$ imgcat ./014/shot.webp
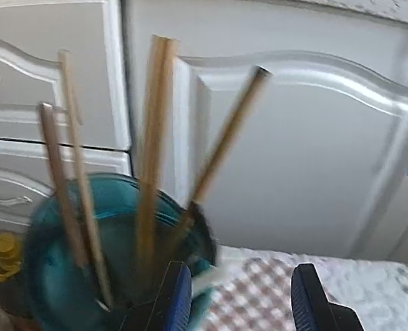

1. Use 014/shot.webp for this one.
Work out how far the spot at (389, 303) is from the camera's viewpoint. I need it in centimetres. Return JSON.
{"value_cm": 33.7}
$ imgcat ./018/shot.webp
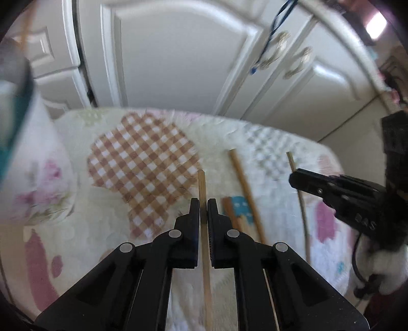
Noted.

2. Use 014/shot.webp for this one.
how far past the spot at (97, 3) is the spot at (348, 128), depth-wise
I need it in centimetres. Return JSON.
{"value_cm": 9.1}
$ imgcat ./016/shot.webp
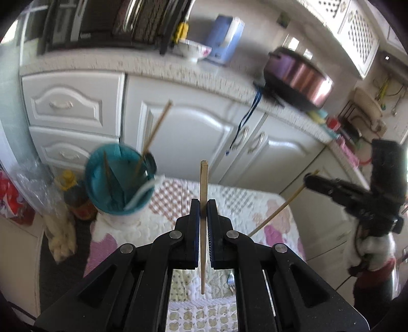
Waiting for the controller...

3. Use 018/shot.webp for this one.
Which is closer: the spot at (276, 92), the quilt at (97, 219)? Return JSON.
{"value": "quilt at (97, 219)"}
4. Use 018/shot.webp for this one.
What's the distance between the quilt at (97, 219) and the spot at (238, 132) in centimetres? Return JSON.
{"value_cm": 20.6}
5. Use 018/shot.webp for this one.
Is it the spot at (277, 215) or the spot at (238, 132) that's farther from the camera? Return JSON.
{"value": "spot at (238, 132)"}
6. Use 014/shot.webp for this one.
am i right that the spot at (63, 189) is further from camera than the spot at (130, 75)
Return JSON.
{"value": false}
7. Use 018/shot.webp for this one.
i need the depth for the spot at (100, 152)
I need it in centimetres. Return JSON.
{"value_cm": 15.4}
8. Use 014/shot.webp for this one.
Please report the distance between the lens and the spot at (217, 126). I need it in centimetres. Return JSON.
{"value_cm": 49.0}
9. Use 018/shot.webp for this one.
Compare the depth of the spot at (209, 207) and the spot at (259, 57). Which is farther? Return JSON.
{"value": "spot at (259, 57)"}
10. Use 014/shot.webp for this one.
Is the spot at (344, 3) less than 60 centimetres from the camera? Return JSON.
{"value": true}
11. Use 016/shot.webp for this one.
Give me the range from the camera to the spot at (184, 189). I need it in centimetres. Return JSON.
{"value_cm": 41.0}
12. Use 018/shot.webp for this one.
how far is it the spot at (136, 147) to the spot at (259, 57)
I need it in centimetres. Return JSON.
{"value_cm": 29.7}
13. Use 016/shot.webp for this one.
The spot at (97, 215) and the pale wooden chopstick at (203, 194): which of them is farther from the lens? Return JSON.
{"value": "spot at (97, 215)"}
